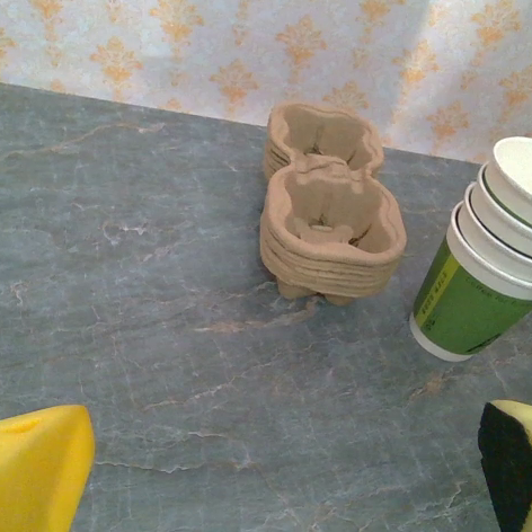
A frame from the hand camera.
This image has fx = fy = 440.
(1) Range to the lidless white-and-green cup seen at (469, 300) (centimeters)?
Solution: 30.2 centimeters
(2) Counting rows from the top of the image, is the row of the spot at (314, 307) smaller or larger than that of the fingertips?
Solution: smaller
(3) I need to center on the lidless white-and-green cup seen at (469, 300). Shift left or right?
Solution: right
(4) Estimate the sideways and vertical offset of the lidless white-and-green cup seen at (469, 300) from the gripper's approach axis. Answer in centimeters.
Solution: right by 12.7 centimeters, then down by 8.3 centimeters
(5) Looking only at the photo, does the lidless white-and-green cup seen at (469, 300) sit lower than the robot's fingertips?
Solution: no
